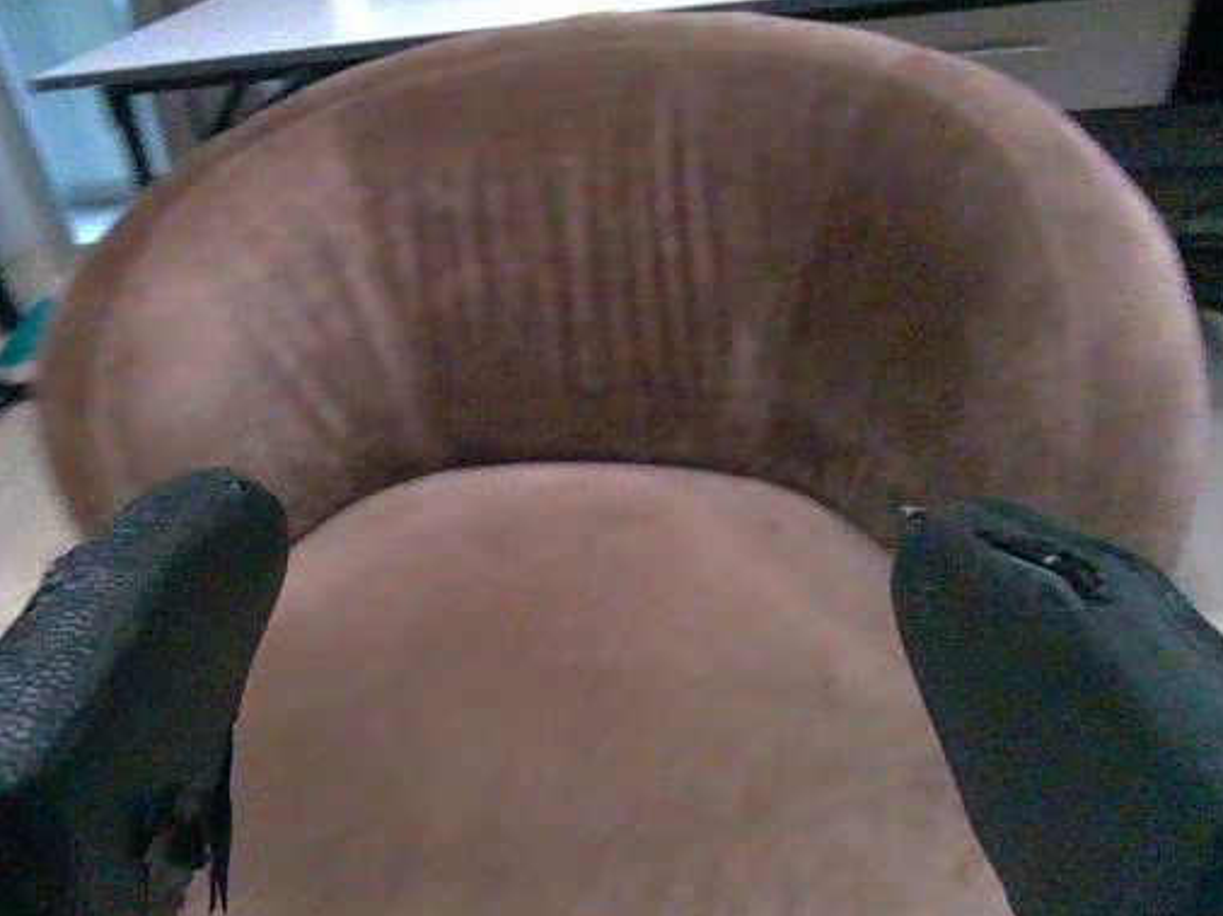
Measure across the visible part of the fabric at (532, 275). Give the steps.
Physical size ≈ 78.0 cm
Opposite edges: (92, 261), (1186, 297)
Size in the image = √((1186 - 92)² + (297 - 261)²) = 1095 px
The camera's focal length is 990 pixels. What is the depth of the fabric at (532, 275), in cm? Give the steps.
Depth = focal length · physical size / size in the image = 990 · 78.0 / 1095 = 70.5 cm
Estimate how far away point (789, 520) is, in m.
0.807
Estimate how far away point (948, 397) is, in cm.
65.1
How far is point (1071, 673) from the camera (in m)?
0.072
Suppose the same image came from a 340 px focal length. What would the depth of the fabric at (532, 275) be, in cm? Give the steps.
Depth = focal length · physical size / size in the image = 340 · 78.0 / 1095 = 24.2 cm
